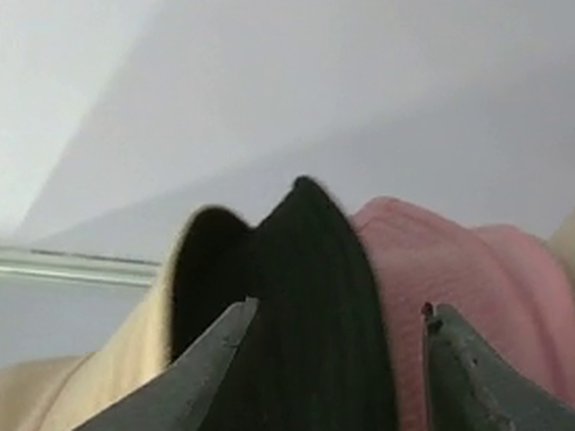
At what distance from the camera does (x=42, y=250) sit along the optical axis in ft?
3.702

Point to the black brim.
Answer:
(321,363)

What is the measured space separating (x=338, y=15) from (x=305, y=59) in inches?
2.47

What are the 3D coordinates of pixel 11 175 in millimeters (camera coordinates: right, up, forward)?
(-318, 45, 971)

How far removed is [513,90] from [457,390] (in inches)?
24.99

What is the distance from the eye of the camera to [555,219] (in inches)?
33.88

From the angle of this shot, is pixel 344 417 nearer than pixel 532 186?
Yes

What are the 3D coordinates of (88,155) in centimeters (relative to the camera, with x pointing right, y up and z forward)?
(-21.4, 6.5, 90.4)

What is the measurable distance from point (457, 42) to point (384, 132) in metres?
0.142

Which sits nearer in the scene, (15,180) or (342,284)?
(342,284)

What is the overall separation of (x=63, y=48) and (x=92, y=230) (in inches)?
13.47

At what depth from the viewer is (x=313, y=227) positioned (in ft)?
0.664

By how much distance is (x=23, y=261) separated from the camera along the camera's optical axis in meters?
1.135

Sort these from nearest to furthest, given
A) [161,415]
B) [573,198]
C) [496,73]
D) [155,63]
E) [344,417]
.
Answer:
[161,415]
[344,417]
[496,73]
[155,63]
[573,198]

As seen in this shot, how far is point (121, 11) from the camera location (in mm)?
702

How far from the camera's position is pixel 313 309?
18.4cm

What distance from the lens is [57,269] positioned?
1.131m

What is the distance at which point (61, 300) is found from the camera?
1125mm
